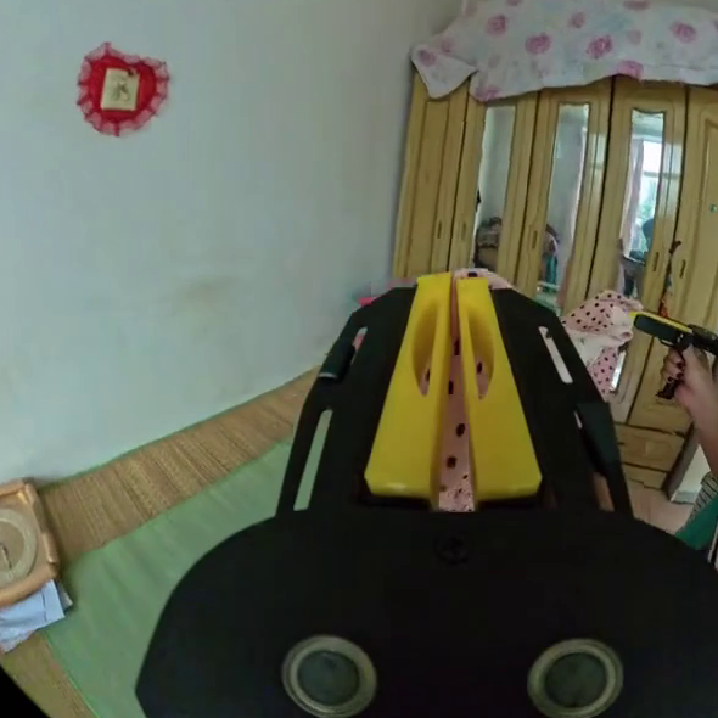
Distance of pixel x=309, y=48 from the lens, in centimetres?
approximately 140.1 centimetres
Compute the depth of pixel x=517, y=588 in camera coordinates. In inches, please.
approximately 1.8 inches
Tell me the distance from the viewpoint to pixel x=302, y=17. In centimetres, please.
approximately 125.8 centimetres
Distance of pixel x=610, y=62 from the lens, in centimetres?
approximately 113.6 centimetres
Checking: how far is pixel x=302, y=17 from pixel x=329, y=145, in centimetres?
approximately 79.3 centimetres
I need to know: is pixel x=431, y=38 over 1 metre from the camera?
yes
